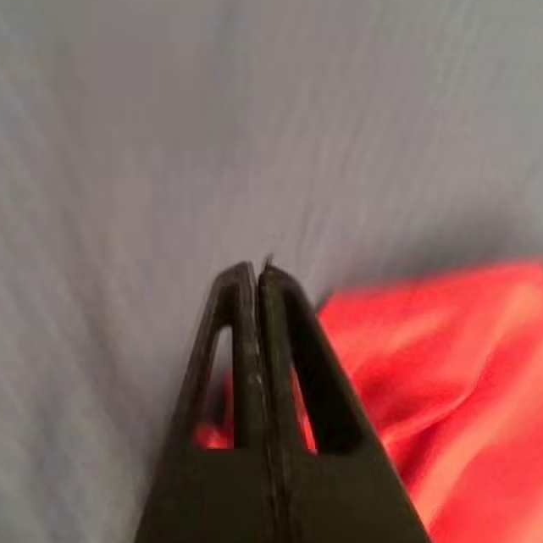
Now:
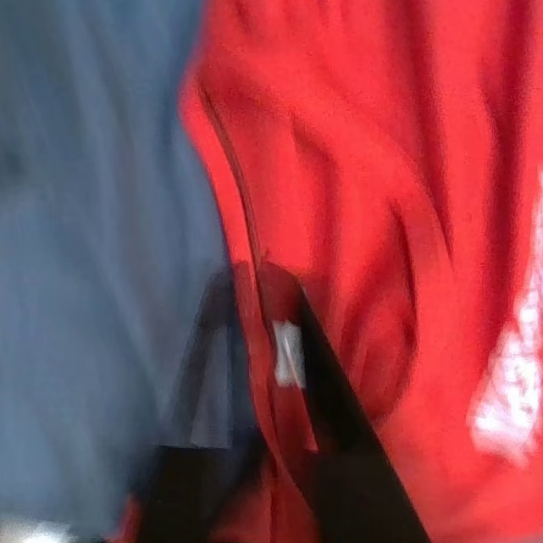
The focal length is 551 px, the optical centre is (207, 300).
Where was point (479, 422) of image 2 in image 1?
out of view
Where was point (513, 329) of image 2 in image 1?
out of view
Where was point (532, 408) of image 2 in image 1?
out of view
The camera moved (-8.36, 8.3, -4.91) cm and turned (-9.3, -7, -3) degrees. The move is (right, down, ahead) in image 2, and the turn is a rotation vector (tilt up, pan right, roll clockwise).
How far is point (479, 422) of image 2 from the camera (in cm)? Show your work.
In image 1: out of view, so can't triangulate
Depth ~ 21.4 cm
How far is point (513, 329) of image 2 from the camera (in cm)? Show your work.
In image 1: out of view, so can't triangulate
Depth ~ 20.9 cm
